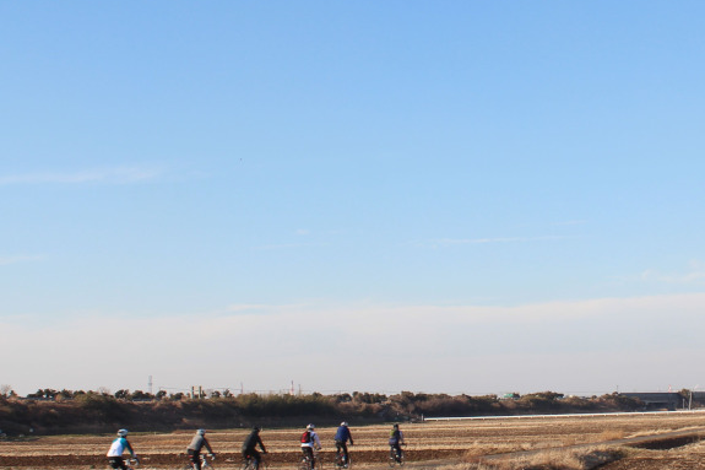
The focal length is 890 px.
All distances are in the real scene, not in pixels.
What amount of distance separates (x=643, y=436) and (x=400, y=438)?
107 feet

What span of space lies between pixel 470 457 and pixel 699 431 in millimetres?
32241

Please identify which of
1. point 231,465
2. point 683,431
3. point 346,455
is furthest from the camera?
point 683,431

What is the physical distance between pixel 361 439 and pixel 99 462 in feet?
103

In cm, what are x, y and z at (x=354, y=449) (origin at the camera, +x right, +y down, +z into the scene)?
(15, 1398, 5801)

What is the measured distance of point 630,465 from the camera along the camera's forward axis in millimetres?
41169

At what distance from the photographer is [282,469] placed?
39.2 metres

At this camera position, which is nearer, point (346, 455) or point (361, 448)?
point (346, 455)

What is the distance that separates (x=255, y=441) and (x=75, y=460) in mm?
24368

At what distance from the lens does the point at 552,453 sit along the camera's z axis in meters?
41.8

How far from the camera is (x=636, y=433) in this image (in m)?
71.4

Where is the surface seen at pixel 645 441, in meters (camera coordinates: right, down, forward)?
(18.24, 12.85, 56.18)

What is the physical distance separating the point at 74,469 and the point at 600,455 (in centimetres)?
2587

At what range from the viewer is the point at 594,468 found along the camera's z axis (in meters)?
40.8

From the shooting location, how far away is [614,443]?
53.3 m

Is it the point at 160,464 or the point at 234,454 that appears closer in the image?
the point at 160,464

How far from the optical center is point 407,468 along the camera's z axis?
35.2 meters

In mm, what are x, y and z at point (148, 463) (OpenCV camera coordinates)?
(-10456, 11723, 45378)

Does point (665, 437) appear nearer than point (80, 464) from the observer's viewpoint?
No

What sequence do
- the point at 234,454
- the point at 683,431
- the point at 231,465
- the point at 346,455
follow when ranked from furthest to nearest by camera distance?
1. the point at 683,431
2. the point at 234,454
3. the point at 231,465
4. the point at 346,455

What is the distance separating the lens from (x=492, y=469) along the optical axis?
112 feet

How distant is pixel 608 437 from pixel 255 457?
38.4m

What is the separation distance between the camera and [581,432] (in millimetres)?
80115
